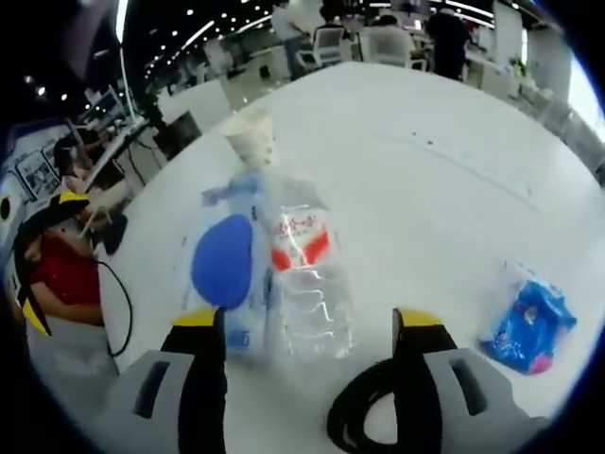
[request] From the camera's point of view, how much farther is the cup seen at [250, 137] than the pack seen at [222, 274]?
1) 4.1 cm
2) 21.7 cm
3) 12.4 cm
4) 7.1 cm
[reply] 1) 4.1 cm
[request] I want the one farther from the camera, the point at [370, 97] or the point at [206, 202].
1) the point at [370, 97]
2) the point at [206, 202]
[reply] 1) the point at [370, 97]
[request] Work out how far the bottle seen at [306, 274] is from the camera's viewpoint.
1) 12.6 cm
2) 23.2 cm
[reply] 1) 12.6 cm
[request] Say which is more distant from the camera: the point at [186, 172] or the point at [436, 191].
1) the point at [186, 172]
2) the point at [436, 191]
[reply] 1) the point at [186, 172]
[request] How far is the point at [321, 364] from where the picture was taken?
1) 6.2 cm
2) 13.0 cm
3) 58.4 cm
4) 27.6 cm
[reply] 2) 13.0 cm
